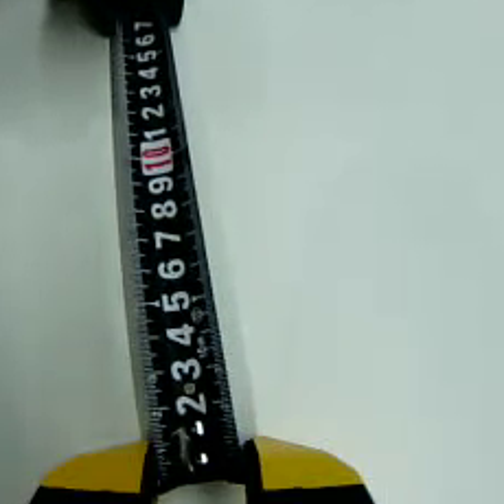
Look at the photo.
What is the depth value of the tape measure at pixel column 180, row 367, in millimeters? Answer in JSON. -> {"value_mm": 122}
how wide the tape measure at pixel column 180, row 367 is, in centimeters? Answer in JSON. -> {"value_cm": 2.3}
